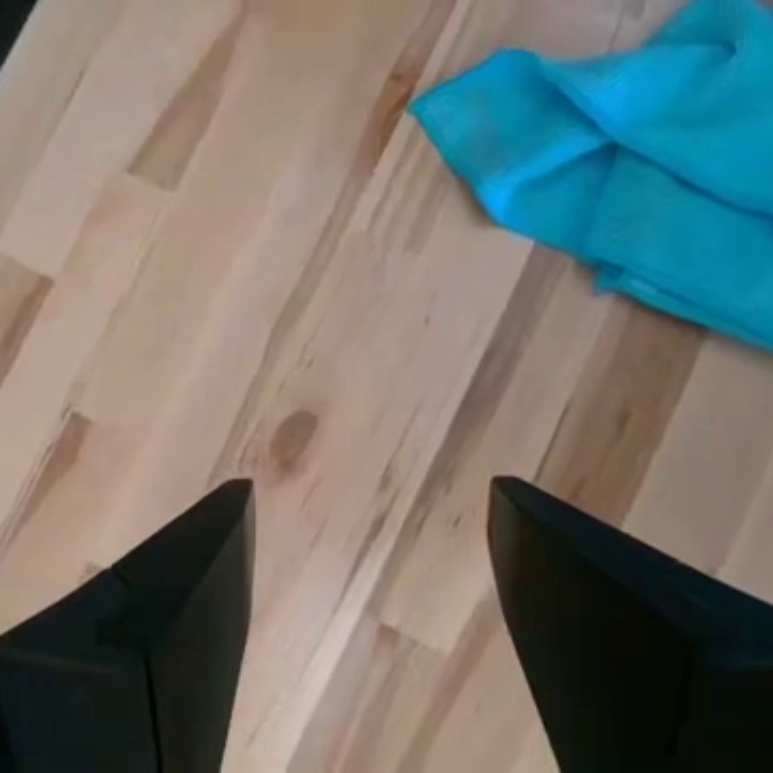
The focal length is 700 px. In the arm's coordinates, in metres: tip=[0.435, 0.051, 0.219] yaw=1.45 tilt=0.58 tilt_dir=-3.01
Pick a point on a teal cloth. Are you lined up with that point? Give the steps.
Teal cloth: at (741, 159)
Spot straight below the gripper: (414, 519)
Gap right in the image ≈ 0.148 m
Gap up in the image ≈ 0.154 m
Image right, in the arm's axes = (cos(yaw), sin(yaw)) = (cos(1.45), sin(1.45)) = (0.121, 0.993)
Image up, in the arm's axes = (-sin(yaw), cos(yaw)) = (-0.993, 0.121)
Move = gap right × image right + gap up × image up = 0.148 × (0.121, 0.993) + 0.154 × (-0.993, 0.121) = (-0.135, 0.166) m
Target = tip + move = (0.435, 0.051) + (-0.135, 0.166) = (0.300, 0.217) m
Distance to move = √((-0.135)² + 0.166²) = 0.214 m
Lined up (within 0.02 m)? 0.214 ≥ 0.02, so no
